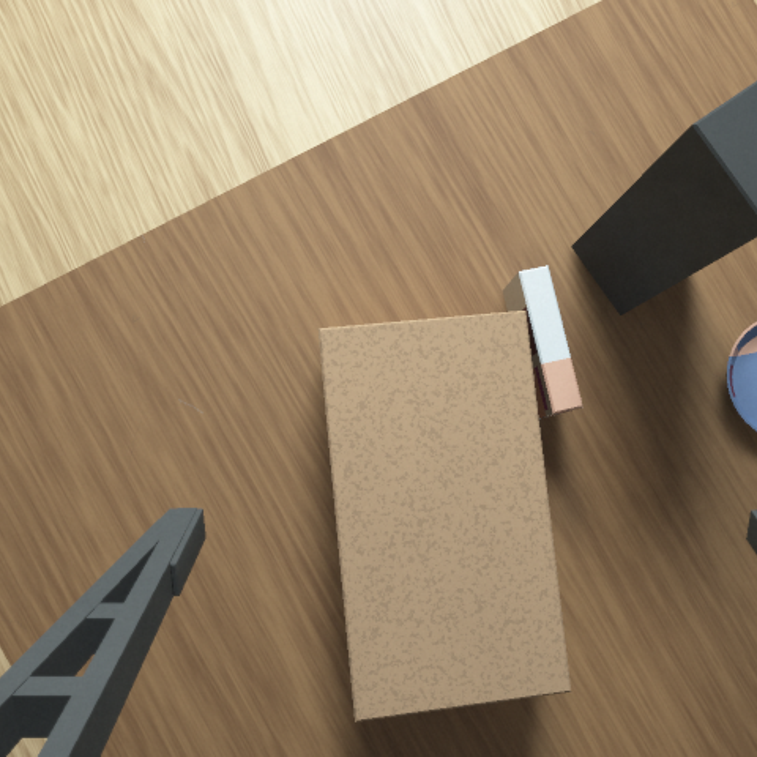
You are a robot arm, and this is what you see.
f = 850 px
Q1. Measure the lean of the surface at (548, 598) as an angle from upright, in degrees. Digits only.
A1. 90

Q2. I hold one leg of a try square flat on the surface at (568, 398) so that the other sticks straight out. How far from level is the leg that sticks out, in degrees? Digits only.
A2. 90

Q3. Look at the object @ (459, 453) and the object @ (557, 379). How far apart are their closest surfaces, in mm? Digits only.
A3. 5

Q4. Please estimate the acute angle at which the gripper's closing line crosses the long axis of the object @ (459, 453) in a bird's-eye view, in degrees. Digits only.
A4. 84

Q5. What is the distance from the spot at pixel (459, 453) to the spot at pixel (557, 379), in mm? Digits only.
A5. 51

